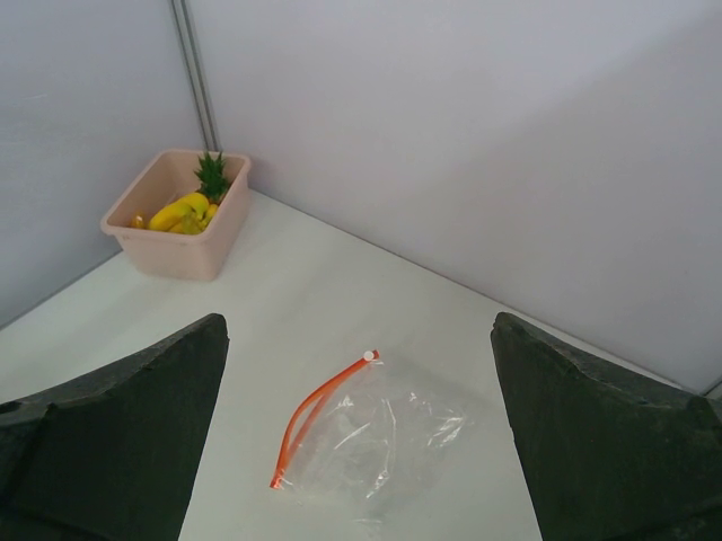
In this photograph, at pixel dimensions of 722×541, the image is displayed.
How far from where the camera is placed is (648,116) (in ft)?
1.876

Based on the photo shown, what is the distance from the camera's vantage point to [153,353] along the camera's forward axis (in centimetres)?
10.5

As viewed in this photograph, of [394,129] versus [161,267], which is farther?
[161,267]

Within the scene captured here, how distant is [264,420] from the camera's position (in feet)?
2.328

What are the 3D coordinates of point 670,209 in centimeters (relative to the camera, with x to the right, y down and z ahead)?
(43.9, -8.8, 62.6)

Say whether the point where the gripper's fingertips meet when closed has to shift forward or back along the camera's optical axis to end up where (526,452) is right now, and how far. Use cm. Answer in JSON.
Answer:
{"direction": "back", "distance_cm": 3.0}

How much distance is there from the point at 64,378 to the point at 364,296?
1.814 ft

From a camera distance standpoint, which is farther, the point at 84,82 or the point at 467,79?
the point at 84,82

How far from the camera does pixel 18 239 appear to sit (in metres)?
0.835

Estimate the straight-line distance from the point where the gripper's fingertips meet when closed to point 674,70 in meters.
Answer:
0.595

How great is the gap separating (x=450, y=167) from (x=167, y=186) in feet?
2.133

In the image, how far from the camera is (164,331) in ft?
2.696

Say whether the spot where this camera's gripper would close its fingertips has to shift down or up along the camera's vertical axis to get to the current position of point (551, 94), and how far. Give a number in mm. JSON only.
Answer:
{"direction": "up", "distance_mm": 267}

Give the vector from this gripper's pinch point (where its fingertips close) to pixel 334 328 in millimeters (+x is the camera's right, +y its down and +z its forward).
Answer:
(-55, 94, 691)

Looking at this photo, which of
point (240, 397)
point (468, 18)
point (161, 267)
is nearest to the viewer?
point (468, 18)

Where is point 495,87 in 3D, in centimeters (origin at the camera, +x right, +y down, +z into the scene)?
(19.7, -27.5, 65.7)

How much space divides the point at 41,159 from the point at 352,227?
0.625 metres

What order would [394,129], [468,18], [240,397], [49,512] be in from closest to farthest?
[49,512], [468,18], [240,397], [394,129]

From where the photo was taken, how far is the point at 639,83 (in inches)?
21.87

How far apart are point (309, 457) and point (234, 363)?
0.219 metres

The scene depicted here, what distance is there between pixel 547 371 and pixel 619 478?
3.3 centimetres

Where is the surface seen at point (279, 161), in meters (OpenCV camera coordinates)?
(-0.201, -0.256, 1.038)

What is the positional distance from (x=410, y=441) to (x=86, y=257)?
0.803 meters

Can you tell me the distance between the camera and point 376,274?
94.1 centimetres

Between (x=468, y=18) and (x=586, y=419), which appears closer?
(x=586, y=419)

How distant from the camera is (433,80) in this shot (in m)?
0.704

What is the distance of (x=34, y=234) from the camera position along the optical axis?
33.76 inches
